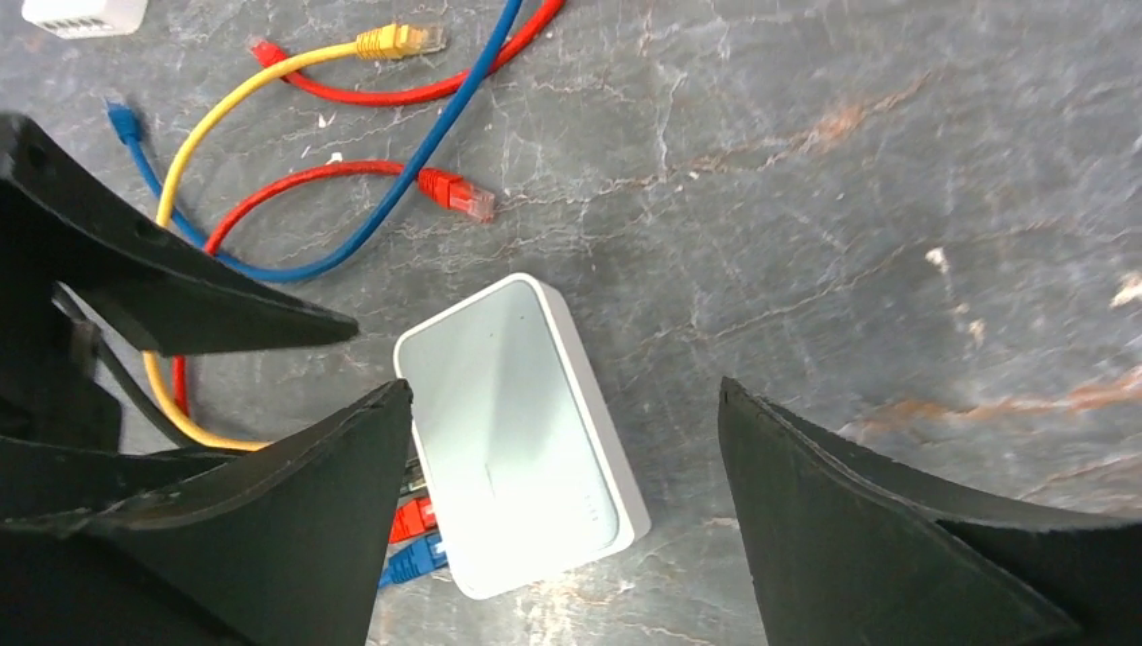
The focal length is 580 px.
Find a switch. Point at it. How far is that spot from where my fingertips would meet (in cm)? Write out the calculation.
Where the fingertips would meet: pixel (563, 392), depth ≈ 14.9 cm
Switch: pixel (519, 431), depth ≈ 20.4 cm
Ahead = object depth - fingertip depth = 20.4 - 14.9 = 5.5 cm
Right of the fingertips ≈ -1.6 cm
Down from the fingertips ≈ 2.0 cm
Total distance = √(ahead² + right² + down²) = √(5.5² + (-1.6)² + 2.0²) = 6.1 cm
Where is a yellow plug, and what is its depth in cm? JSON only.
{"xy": [396, 38], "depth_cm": 27.4}
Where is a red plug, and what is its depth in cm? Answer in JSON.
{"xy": [450, 193], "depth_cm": 25.1}
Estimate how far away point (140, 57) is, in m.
0.382
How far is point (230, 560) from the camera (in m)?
0.070
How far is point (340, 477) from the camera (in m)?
0.103
